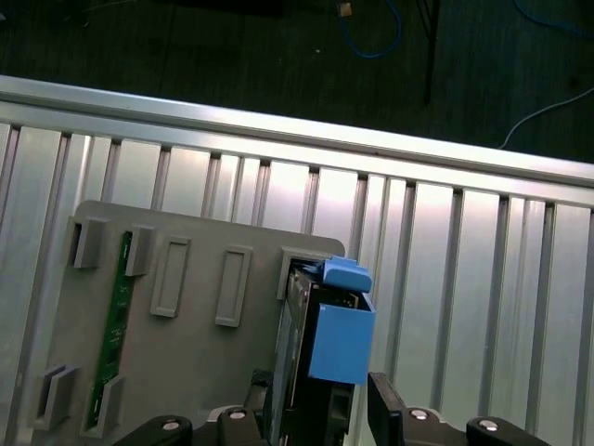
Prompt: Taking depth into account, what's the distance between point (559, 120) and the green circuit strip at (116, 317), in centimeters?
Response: 140.1 centimeters.

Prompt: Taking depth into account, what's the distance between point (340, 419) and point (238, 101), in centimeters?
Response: 110.5 centimeters.

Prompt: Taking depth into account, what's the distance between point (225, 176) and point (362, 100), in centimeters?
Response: 95.5 centimeters.

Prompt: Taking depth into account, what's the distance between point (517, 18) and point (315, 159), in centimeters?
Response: 130.0 centimeters.

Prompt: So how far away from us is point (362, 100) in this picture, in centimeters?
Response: 113.9 centimeters.

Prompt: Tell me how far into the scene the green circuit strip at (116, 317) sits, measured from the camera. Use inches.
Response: 10.0 inches.

